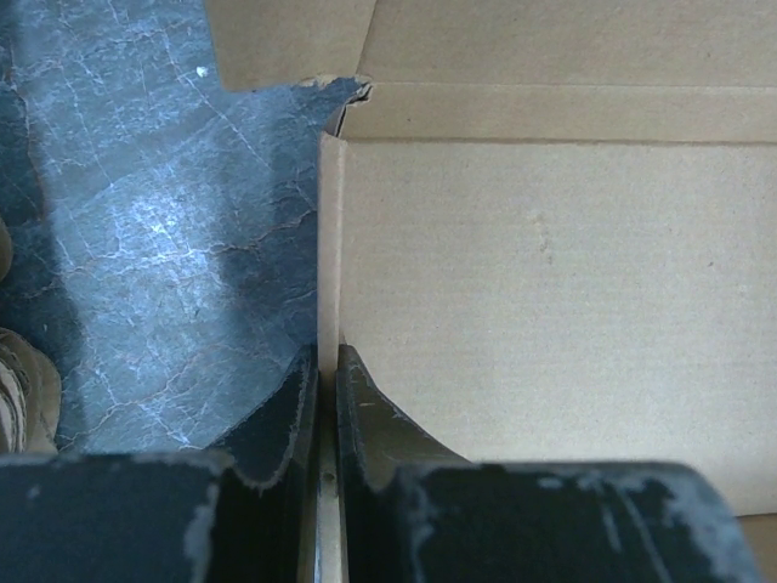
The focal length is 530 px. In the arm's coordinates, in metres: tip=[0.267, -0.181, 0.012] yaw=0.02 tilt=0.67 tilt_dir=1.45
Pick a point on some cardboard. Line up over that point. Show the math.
Cardboard: pixel (582, 148)
Going straight down, the gripper lands at: (327, 355)
Offset right in the image ≈ 0.070 m
Offset up in the image ≈ 0.058 m
Image right, in the arm's axes = (cos(yaw), sin(yaw)) = (cos(0.02), sin(0.02)) = (1.000, 0.020)
Image up, in the arm's axes = (-sin(yaw), cos(yaw)) = (-0.020, 1.000)
Move = offset right × image right + offset up × image up = 0.070 × (1.000, 0.020) + 0.058 × (-0.020, 1.000) = (0.069, 0.059) m
Goal = tip + move = (0.267, -0.181) + (0.069, 0.059) = (0.336, -0.122) m
Length of the move = √(0.069² + 0.059²) = 0.091 m
Lined up to begin with (within 0.02 m)? 0.091 ≥ 0.02, so no
